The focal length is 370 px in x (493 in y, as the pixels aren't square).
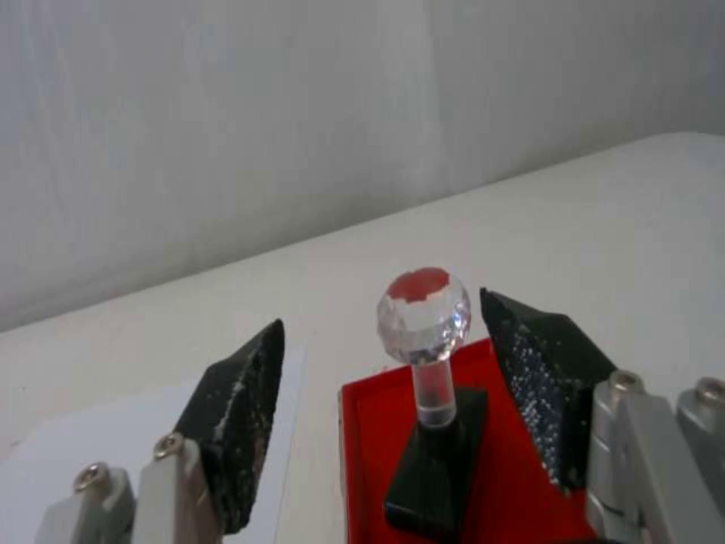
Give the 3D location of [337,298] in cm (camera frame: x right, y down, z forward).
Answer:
(-2.3, 1.6, 32.8)

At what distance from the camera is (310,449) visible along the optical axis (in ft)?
0.664

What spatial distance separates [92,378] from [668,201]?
1.709 ft

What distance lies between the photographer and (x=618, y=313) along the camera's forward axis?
0.225 m

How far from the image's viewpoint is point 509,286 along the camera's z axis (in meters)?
0.280

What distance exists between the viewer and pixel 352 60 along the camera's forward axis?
1.373 ft

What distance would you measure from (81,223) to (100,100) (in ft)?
0.397

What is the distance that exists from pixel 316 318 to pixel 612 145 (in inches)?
16.17

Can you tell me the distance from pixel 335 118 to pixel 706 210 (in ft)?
1.172

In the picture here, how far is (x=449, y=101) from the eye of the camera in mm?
434

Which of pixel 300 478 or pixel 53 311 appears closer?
pixel 300 478

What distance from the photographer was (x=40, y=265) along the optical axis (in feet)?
1.546

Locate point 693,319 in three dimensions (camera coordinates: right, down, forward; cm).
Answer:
(18.8, 1.9, 20.6)

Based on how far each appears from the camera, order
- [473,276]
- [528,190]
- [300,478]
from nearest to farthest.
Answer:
[300,478]
[473,276]
[528,190]

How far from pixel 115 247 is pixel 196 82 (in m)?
0.196

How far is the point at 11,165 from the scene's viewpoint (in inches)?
17.18

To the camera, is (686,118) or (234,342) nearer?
(234,342)

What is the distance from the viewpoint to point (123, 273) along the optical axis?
481 mm

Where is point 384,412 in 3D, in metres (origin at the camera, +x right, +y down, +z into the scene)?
(0.011, 0.053, 0.189)

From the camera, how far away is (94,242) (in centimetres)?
46.7

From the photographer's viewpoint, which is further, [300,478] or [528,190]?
[528,190]

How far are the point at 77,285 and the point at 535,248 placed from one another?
554 mm

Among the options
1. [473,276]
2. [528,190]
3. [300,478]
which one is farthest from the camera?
[528,190]
